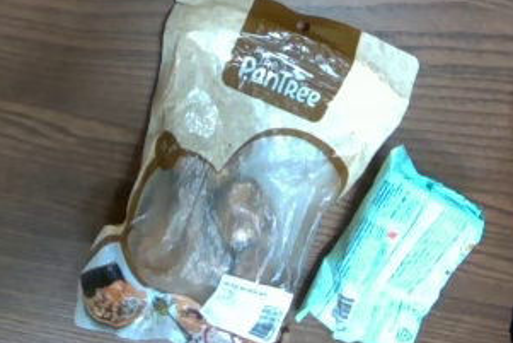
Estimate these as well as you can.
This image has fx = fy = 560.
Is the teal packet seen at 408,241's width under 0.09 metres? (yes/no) yes
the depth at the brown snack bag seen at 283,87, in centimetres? 34 centimetres
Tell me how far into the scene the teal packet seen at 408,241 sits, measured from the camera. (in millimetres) 339 millimetres
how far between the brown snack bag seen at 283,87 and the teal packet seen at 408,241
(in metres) 0.12 metres
